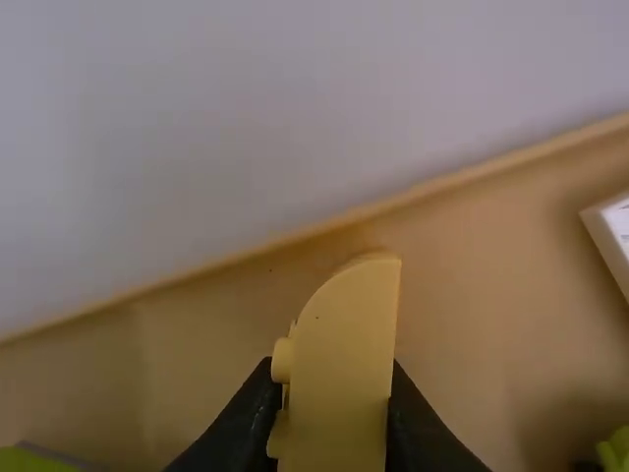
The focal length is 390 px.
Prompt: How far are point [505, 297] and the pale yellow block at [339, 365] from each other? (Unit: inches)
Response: Just about 2 inches.

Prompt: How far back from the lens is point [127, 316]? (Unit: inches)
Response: Approximately 5 inches.

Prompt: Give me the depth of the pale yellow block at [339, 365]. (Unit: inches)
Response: Its depth is about 3 inches.

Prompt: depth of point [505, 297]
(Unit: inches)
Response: Roughly 4 inches from the viewpoint.

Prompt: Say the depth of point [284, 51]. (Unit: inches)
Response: I'd say 4 inches.

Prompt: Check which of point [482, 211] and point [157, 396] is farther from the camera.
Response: The farther one is point [157, 396].

